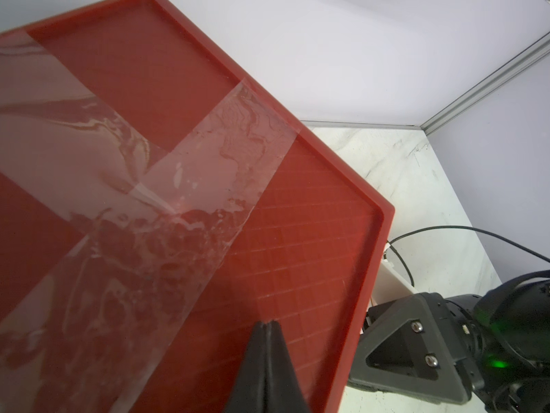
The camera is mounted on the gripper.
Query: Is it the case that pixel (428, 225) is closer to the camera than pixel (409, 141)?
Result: yes
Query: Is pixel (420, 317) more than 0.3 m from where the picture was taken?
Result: no
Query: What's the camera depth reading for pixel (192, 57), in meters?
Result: Roughly 0.138 m from the viewpoint.
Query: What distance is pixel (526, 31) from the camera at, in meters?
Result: Roughly 0.475 m from the viewpoint.
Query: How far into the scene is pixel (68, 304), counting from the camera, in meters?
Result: Its depth is about 0.078 m.
